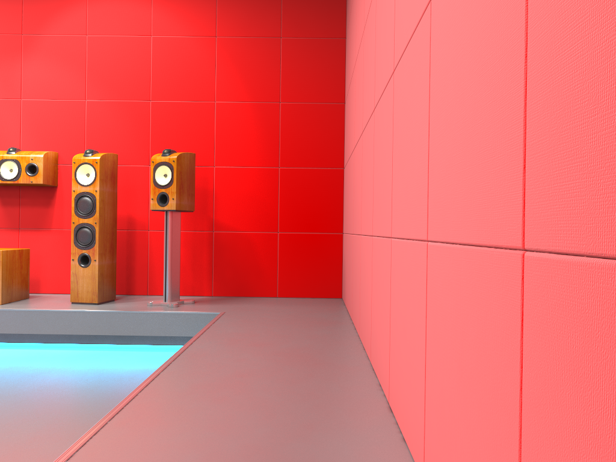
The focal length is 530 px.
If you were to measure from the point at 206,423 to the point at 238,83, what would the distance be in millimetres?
3161

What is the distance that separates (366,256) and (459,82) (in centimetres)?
151

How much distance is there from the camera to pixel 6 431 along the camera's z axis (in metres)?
2.00

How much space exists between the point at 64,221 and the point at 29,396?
1994mm

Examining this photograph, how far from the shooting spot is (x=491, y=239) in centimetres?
71

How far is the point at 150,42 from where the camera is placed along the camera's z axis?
411 cm

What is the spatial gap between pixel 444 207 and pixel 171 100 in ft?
11.6

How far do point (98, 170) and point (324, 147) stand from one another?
1631mm

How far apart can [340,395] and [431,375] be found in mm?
699

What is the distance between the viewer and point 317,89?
410 centimetres

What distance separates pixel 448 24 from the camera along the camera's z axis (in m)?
0.95

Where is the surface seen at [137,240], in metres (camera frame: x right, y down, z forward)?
(-1.31, 0.08, 4.11)

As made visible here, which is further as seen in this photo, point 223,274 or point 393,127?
point 223,274

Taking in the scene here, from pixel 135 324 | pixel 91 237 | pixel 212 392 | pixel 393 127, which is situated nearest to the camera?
pixel 393 127

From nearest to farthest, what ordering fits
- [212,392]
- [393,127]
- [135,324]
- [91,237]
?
[393,127] → [212,392] → [135,324] → [91,237]

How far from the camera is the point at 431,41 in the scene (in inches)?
42.8

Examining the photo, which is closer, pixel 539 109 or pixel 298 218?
pixel 539 109

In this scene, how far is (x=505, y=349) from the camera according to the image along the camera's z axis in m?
0.65

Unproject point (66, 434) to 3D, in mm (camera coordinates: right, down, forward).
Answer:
(-895, 754, 1976)

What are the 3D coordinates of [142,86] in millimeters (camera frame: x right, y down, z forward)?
(-1277, -1114, 4109)

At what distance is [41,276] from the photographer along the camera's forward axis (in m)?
4.12

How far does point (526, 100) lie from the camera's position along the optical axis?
0.60m
